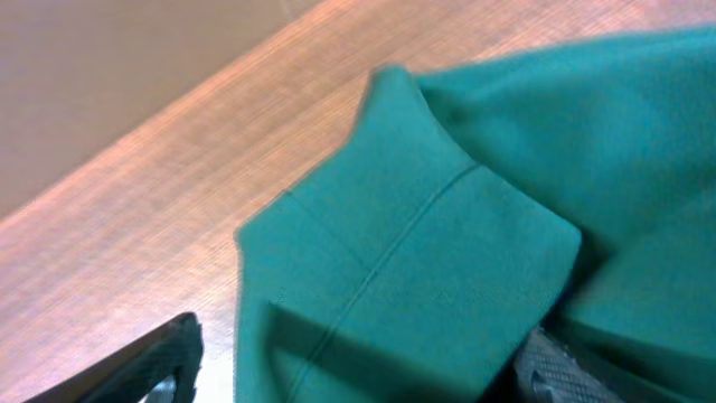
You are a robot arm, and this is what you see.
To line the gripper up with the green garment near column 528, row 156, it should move 7 centimeters right and 2 centimeters up.
